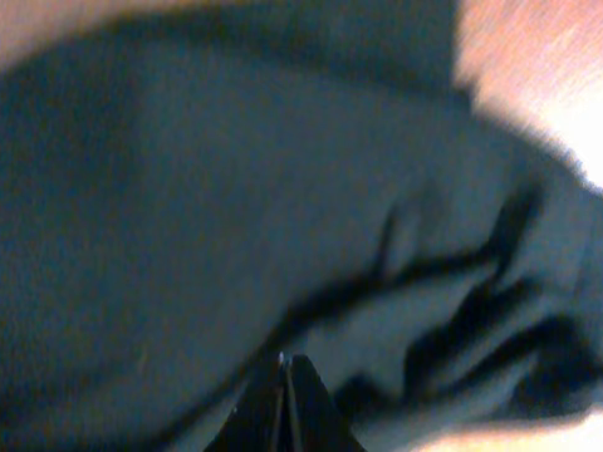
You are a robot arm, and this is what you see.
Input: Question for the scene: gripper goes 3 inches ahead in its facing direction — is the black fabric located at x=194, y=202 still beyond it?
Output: yes
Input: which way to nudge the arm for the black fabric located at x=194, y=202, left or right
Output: left
